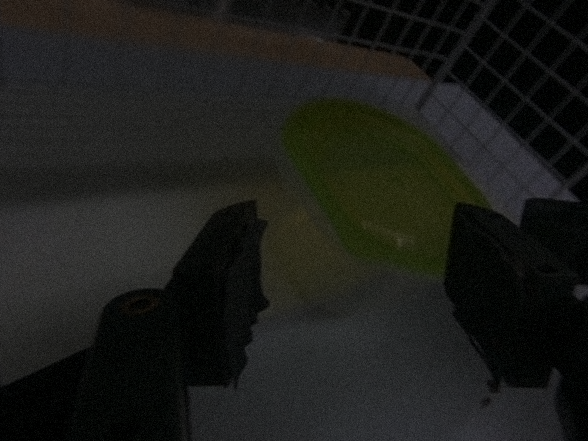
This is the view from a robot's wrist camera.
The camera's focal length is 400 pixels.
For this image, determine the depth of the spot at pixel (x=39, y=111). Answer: approximately 19.8 cm
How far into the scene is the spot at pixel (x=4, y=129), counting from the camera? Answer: approximately 18.3 cm
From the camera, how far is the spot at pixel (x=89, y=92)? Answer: approximately 22.0 cm
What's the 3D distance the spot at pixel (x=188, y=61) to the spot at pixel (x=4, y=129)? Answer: approximately 13.3 cm
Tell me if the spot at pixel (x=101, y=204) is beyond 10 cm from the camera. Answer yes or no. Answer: yes
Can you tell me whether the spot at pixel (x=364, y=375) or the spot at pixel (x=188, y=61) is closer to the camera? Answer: the spot at pixel (x=364, y=375)
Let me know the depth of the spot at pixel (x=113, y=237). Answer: approximately 17.0 cm
